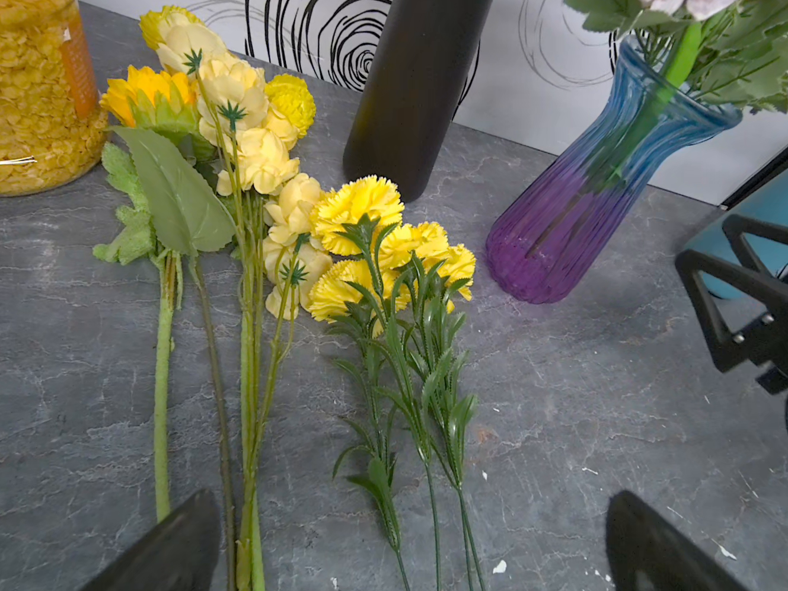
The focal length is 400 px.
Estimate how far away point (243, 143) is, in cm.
31.0
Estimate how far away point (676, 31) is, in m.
0.235
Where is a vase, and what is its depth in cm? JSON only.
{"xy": [546, 240], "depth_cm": 37.4}
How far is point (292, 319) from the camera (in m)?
0.296
